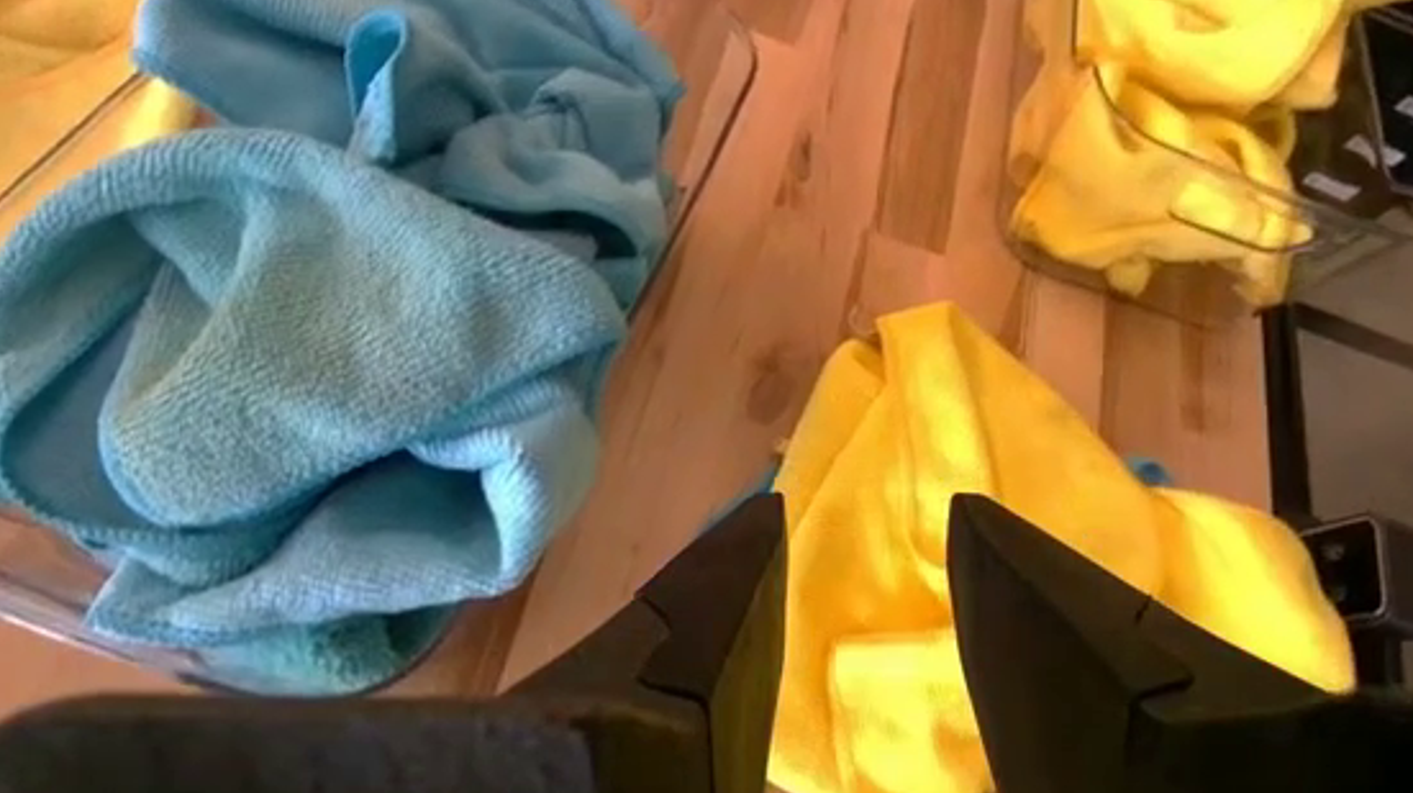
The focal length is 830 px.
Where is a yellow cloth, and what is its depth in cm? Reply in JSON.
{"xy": [934, 422], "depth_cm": 32.7}
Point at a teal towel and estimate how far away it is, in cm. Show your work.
Location: (301, 306)
Edges: (116, 159), (592, 452)
Span in the image = √((592 - 116)² + (452 - 159)²) = 559 px
Actual span ≈ 13.0 cm
Distance from the camera = focal length × actual span / span in the image = 830 × 13.0 / 559 = 19.3 cm
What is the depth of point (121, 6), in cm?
32.5
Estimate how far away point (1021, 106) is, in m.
0.426
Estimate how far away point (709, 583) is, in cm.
7.8
